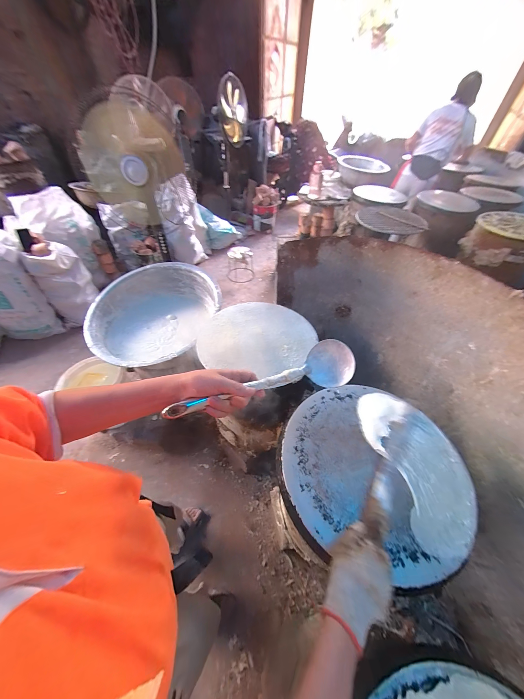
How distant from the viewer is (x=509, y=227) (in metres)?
1.319

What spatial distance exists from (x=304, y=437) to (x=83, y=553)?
425mm

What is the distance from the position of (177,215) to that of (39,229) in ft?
3.379

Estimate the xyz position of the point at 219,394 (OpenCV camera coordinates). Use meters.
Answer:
(-0.065, 0.069, 0.364)

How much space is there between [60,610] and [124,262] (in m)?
2.772

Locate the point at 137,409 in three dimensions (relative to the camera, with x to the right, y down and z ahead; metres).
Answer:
(-0.185, 0.089, 0.355)

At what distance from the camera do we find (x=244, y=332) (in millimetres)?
750

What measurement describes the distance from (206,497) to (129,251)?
2.256 meters

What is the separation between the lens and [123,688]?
0.539ft

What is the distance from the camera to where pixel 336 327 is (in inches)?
45.32

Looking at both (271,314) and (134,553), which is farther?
(271,314)

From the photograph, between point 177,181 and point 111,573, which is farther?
point 177,181

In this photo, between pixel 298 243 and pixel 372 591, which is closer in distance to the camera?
pixel 372 591

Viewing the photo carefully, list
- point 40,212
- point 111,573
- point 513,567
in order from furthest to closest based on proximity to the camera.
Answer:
point 40,212 → point 513,567 → point 111,573

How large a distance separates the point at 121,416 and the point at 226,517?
41.99 inches

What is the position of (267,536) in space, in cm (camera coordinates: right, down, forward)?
(2.3, 84.8, 108.5)

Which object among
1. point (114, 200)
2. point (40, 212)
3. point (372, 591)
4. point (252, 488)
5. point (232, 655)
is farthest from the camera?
point (114, 200)

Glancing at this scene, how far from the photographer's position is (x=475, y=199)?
5.536 feet

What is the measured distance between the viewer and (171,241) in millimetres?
2483

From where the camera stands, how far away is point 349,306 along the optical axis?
3.559ft

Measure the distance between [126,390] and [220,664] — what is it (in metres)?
1.180

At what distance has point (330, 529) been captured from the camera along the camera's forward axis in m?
0.432

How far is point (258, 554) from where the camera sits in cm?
104.7
